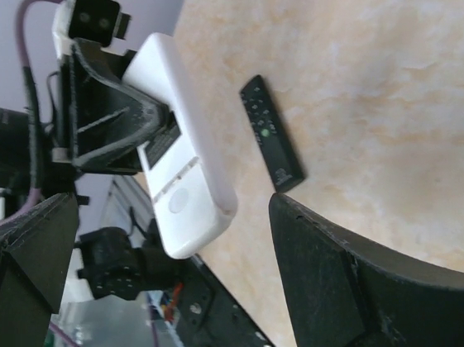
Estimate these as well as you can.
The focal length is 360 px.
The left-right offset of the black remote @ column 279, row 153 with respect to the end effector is 11cm to the right.
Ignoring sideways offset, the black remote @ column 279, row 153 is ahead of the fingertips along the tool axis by 17cm.
